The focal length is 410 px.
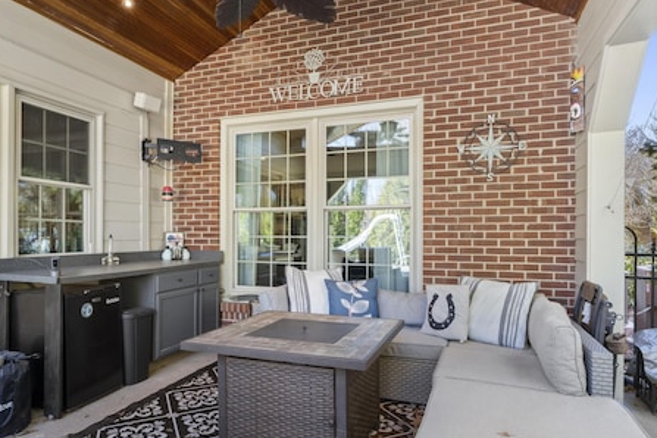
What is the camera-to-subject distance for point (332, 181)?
4298mm

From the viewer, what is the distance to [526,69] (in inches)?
143

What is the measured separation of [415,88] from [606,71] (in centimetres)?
156

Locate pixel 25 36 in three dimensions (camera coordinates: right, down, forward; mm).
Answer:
(-2396, -1440, 3222)

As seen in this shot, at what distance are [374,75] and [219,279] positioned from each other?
2702mm

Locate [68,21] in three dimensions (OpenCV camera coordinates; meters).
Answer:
(-2.24, -1.69, 3.52)

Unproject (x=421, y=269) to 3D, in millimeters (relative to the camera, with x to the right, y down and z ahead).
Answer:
(856, 481, 3879)

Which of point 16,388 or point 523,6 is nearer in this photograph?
point 16,388

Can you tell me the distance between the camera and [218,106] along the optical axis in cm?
468

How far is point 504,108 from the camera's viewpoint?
3.67m

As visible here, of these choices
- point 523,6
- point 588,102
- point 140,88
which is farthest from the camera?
point 140,88

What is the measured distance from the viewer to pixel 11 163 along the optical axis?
10.2ft

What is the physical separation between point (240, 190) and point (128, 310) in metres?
1.83

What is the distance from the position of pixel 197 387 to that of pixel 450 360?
6.39 ft

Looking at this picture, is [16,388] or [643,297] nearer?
[16,388]

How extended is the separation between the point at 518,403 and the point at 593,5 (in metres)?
2.77

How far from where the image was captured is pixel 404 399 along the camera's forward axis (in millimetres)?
2940

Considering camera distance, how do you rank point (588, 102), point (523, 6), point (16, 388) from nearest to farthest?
point (16, 388) → point (588, 102) → point (523, 6)

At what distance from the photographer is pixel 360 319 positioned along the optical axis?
8.89 feet

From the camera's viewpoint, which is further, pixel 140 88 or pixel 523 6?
pixel 140 88

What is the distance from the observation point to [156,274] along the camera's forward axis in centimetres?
364

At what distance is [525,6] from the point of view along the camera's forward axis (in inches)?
144

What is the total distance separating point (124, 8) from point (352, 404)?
3738mm
